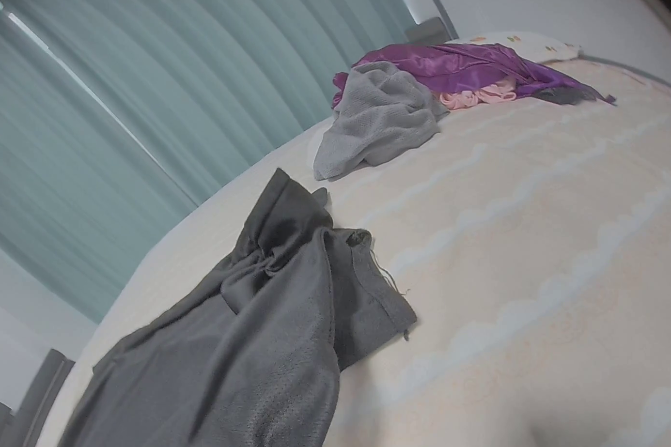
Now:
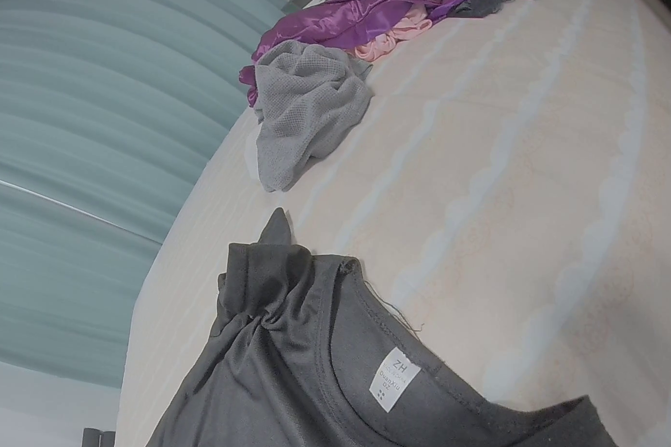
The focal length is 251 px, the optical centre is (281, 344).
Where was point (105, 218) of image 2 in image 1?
[158, 160]
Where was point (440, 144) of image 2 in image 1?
[474, 174]
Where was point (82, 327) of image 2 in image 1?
[91, 252]
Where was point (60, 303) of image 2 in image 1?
[82, 221]
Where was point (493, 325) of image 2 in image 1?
[473, 301]
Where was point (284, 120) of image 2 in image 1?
[354, 121]
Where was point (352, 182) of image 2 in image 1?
[390, 184]
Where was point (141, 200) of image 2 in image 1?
[197, 159]
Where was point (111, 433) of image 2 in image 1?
[71, 363]
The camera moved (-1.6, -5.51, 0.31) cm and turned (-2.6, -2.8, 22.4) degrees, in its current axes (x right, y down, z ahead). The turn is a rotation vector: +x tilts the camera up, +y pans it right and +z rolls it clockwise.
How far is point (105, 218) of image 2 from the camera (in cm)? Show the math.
Match in image 1: (158, 160)
Lens distortion: too large to triangulate
Depth by eye ≈ 118.2 cm
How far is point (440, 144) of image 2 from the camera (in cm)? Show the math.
Match in image 1: (474, 174)
Lens distortion: too large to triangulate
Depth by eye ≈ 13.6 cm
